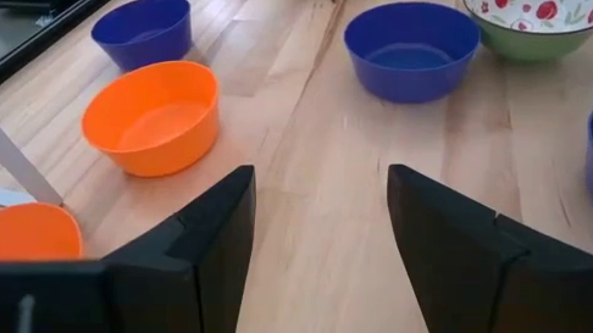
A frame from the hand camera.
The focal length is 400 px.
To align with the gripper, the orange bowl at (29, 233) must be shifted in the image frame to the right.
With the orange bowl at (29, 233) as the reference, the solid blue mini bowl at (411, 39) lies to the right in the picture.
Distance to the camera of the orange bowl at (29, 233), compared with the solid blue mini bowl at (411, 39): closer.
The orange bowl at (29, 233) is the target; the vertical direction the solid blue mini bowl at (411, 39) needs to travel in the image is down.
